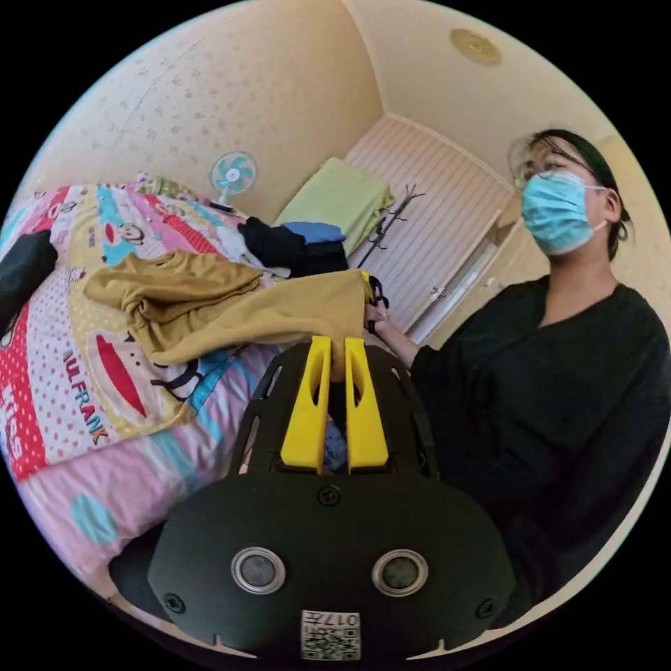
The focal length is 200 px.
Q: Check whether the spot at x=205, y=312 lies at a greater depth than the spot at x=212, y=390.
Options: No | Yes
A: Yes
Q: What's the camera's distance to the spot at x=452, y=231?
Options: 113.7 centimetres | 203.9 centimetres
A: 203.9 centimetres
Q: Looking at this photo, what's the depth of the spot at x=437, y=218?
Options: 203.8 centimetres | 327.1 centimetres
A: 203.8 centimetres
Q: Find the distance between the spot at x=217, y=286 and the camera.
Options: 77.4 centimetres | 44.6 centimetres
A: 44.6 centimetres
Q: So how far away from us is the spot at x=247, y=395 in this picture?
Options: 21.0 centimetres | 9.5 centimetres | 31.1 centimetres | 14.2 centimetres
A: 31.1 centimetres
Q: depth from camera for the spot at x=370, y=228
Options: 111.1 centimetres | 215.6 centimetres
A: 215.6 centimetres
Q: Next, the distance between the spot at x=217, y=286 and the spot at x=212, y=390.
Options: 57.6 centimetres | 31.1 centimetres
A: 31.1 centimetres
